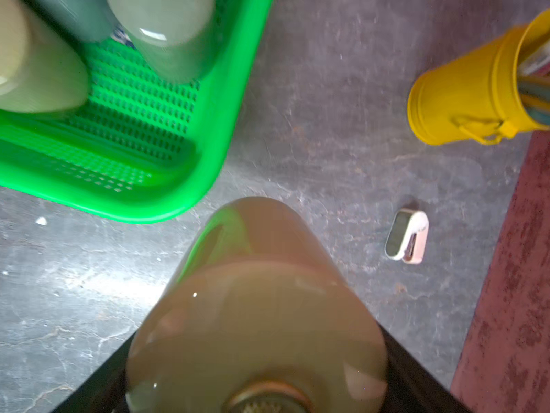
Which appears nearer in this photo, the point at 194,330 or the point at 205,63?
the point at 194,330

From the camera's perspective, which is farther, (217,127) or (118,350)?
(217,127)

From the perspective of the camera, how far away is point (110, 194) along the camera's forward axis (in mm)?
164

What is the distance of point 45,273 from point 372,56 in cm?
45.6

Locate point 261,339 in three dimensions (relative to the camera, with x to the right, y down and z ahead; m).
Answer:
(-0.004, 0.033, 0.061)

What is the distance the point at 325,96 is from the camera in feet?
0.964

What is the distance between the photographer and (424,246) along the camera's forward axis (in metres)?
0.324

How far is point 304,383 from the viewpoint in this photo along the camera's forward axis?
0.207 ft

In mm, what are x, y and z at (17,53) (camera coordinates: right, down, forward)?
(-176, -97, 141)

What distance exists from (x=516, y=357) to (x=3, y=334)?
0.683 metres

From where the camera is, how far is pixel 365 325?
69 millimetres

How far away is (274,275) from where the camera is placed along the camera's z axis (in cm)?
6.2

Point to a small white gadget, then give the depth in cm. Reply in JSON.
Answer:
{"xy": [406, 236], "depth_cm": 31.2}

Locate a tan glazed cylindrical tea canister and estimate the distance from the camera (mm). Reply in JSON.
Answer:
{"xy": [252, 304], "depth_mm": 61}

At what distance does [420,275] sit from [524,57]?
0.255m

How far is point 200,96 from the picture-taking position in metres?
0.252

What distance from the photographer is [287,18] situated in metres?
0.271

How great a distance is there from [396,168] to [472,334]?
0.302m

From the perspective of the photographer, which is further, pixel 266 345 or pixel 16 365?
pixel 16 365
